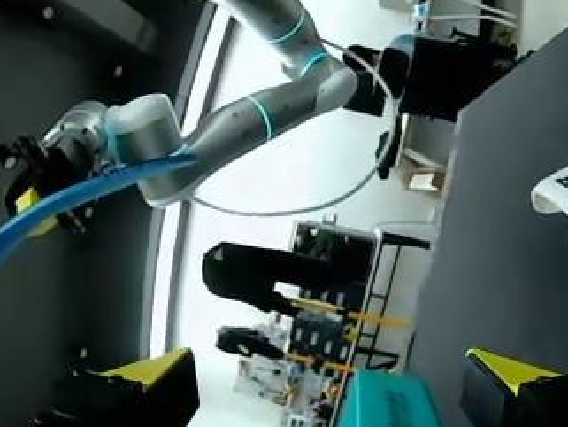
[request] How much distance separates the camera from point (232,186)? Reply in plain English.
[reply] About 11.3 ft.
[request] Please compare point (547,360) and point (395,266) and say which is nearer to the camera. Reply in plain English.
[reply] Point (547,360) sits closer.
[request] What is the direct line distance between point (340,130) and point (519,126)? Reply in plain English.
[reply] Looks like 9.1 ft.
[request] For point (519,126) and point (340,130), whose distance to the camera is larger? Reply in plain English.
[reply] That's point (340,130).
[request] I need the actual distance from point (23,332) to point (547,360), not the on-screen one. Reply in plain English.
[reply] Around 11.2 ft, point to point.
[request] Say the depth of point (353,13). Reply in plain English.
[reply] It's 10.3 ft away.
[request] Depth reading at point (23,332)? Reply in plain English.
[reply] Looks like 8.2 ft.
